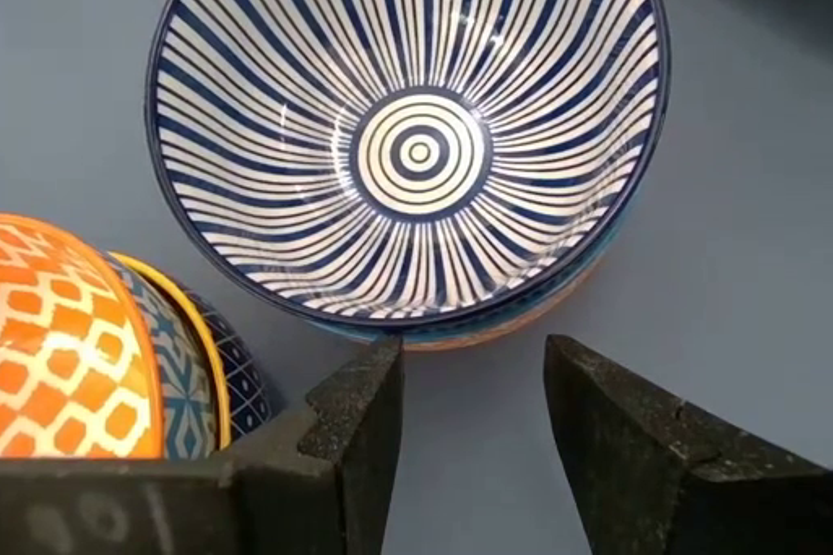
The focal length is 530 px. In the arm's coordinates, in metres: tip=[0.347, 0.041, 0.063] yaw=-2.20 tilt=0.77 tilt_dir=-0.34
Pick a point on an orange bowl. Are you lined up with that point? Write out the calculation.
Orange bowl: pixel (28, 369)
Spot straight below the gripper: (513, 396)
Error right in the image ≈ -0.144 m
Error up in the image ≈ 0.005 m
Image right, in the arm's axes = (cos(yaw), sin(yaw)) = (cos(-2.20), sin(-2.20)) = (-0.589, -0.808)
Image up, in the arm's axes = (-sin(yaw), cos(yaw)) = (0.808, -0.589)
Move = error right * image right + error up * image up = -0.144 * (-0.589, -0.808) + 0.005 * (0.808, -0.589) = (0.089, 0.113) m
New position = tip + move = (0.347, 0.041) + (0.089, 0.113) = (0.436, 0.154) m
Length of the move = sqrt(0.089^2 + 0.113^2) = 0.144 m
Lined up (within 0.02 m)? 0.144 >= 0.02, so no
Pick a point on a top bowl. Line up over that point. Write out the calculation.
Top bowl: pixel (405, 122)
Spot straight below the gripper: (513, 396)
Error right in the image ≈ -0.026 m
Error up in the image ≈ 0.081 m
Image right, in the arm's axes = (cos(yaw), sin(yaw)) = (cos(-2.20), sin(-2.20)) = (-0.589, -0.808)
Image up, in the arm's axes = (-sin(yaw), cos(yaw)) = (0.808, -0.589)
Move = error right * image right + error up * image up = -0.026 * (-0.589, -0.808) + 0.081 * (0.808, -0.589) = (0.081, -0.027) m
New position = tip + move = (0.347, 0.041) + (0.081, -0.027) = (0.428, 0.014) m
Length of the move = sqrt(0.081^2 + (-0.027)^2) = 0.085 m
Lined up already (within 0.02 m)? 0.085 >= 0.02, so no
